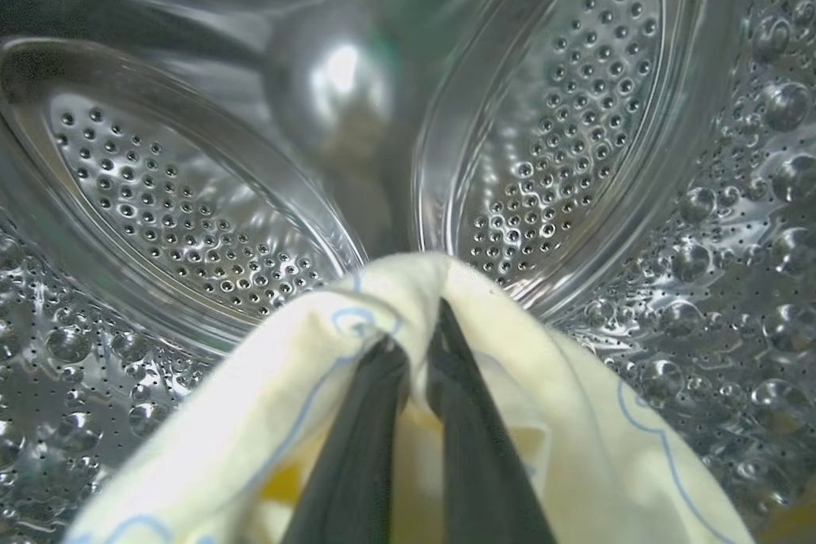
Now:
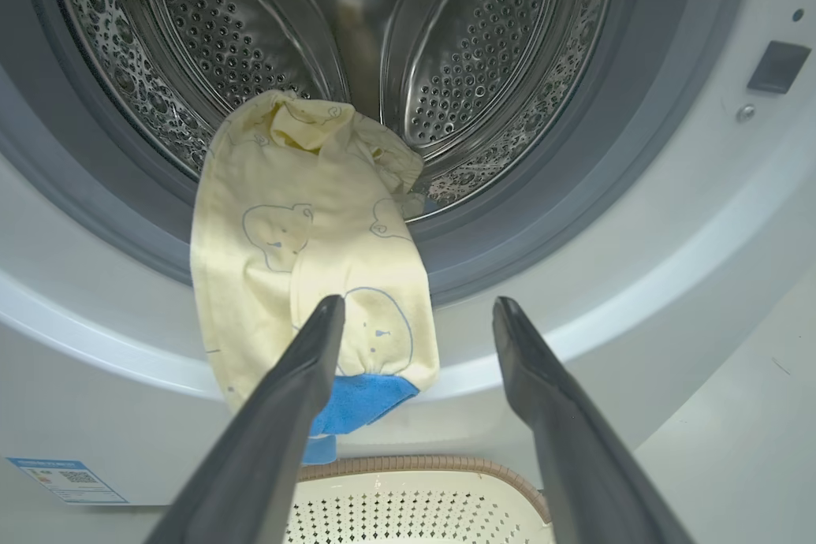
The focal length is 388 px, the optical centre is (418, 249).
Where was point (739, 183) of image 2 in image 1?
out of view
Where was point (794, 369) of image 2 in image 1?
out of view
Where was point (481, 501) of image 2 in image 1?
out of view
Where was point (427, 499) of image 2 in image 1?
out of view
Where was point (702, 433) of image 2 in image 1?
out of view
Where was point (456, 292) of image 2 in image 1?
out of view
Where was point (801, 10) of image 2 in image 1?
out of view
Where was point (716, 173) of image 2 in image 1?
out of view
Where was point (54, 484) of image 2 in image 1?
out of view
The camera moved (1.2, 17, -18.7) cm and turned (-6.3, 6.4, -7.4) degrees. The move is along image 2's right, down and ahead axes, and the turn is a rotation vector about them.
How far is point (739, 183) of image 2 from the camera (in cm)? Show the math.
In image 1: out of view, so can't triangulate
Depth ≈ 20.8 cm
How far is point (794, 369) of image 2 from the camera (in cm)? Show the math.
In image 1: out of view, so can't triangulate
Depth ≈ 67.4 cm
